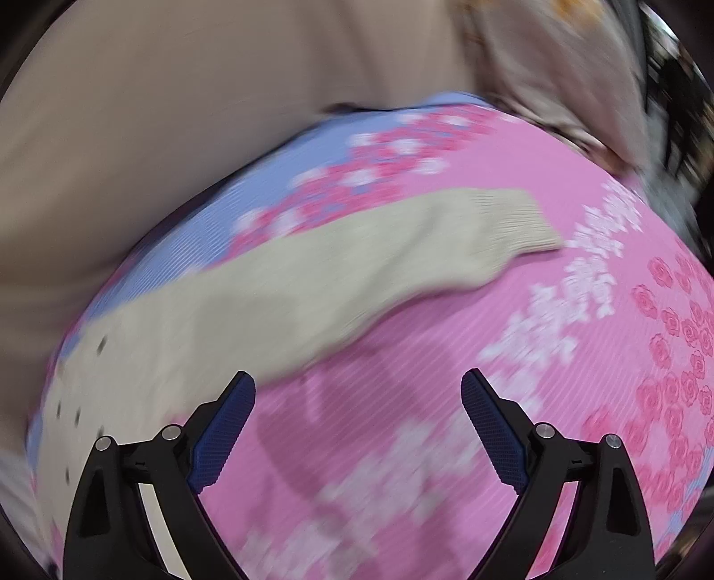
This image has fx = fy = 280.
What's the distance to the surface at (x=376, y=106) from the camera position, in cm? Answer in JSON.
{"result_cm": 38.4}
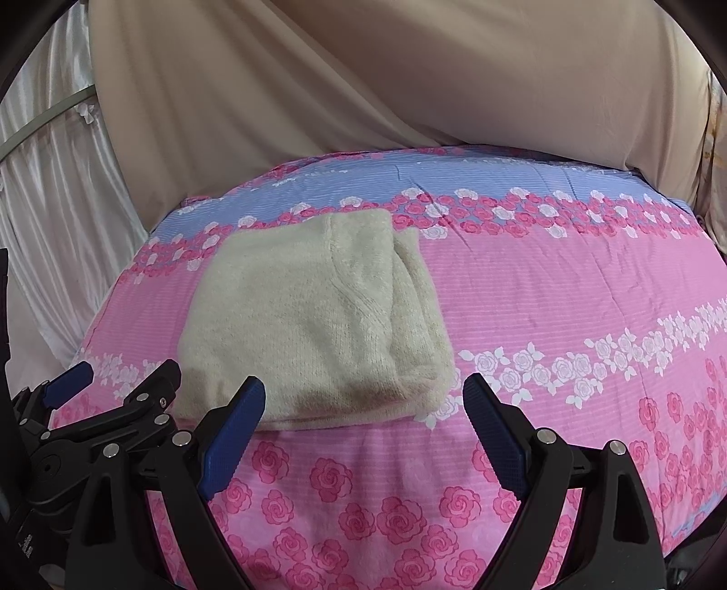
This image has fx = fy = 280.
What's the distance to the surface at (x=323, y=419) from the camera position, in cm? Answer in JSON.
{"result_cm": 21.1}
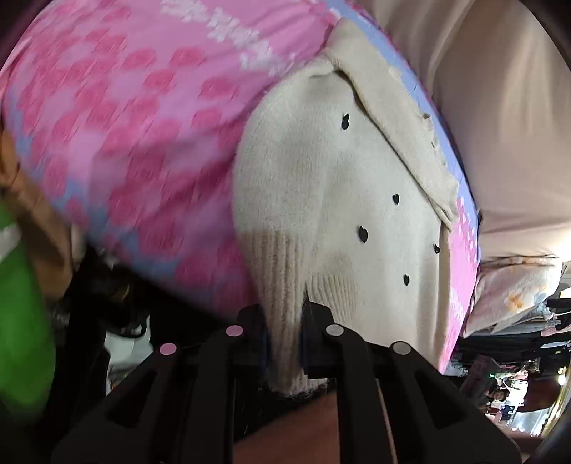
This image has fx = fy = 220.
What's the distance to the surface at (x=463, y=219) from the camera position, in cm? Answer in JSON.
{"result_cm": 58.7}
